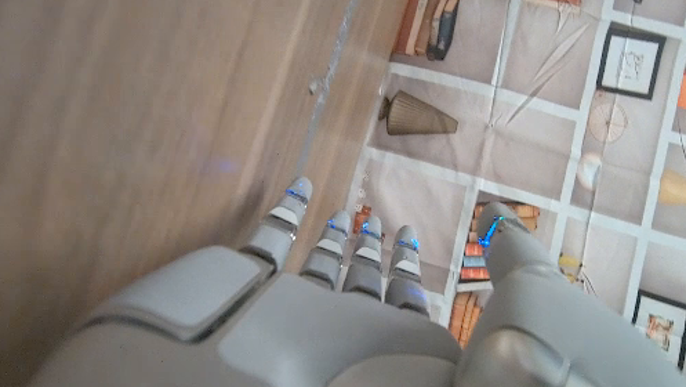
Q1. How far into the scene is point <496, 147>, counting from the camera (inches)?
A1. Roughly 19.9 in.

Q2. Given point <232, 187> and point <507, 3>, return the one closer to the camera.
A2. Point <232, 187>.

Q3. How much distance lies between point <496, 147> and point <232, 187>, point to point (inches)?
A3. Roughly 18.3 in.

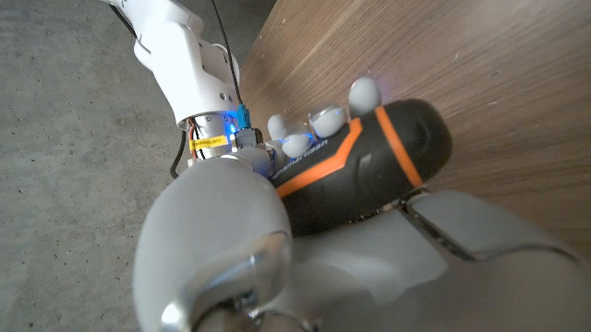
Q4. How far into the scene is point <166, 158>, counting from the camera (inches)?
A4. Roughly 30.1 in.

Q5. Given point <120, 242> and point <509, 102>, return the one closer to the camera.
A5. Point <509, 102>.

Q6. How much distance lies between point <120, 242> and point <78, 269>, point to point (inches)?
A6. Roughly 4.3 in.

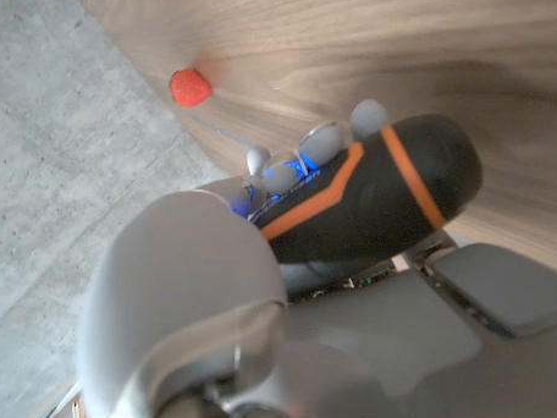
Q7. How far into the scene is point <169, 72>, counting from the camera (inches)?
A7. Roughly 17.3 in.

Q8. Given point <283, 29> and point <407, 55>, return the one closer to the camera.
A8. Point <407, 55>.

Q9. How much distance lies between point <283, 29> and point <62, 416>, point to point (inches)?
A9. Roughly 39.7 in.

